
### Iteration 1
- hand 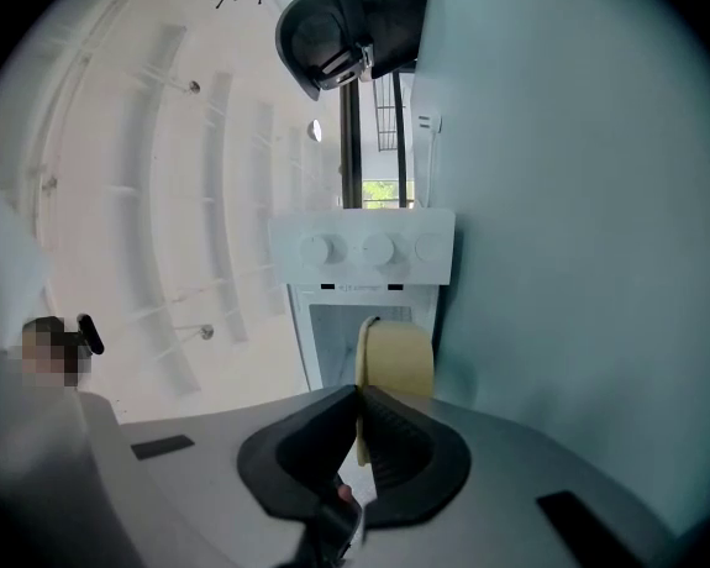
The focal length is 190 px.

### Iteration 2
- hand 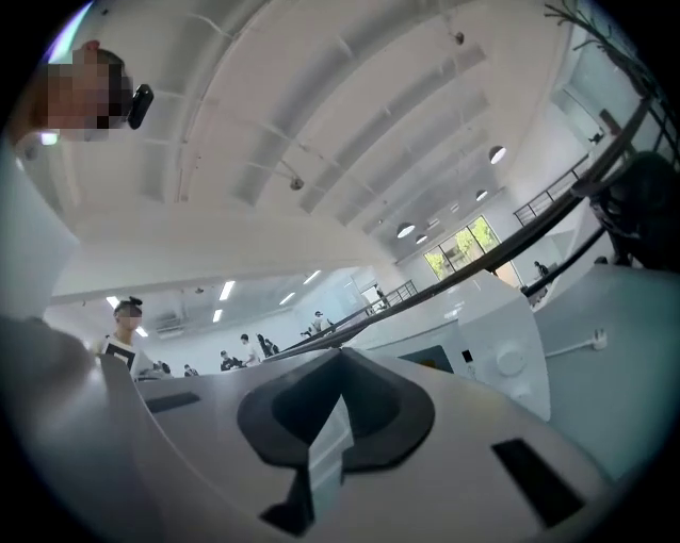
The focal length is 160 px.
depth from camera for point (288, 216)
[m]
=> 3.50 m
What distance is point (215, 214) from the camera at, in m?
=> 2.34 m
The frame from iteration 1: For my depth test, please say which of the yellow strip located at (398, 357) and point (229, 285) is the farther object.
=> Point (229, 285)
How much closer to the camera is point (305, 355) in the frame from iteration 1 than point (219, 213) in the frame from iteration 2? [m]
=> 2.06 m
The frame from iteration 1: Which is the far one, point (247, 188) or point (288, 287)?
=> Point (247, 188)
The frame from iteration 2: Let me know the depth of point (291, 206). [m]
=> 3.52 m
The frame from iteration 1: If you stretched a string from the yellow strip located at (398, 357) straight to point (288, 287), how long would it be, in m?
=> 0.23 m
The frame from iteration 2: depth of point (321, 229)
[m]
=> 4.10 m
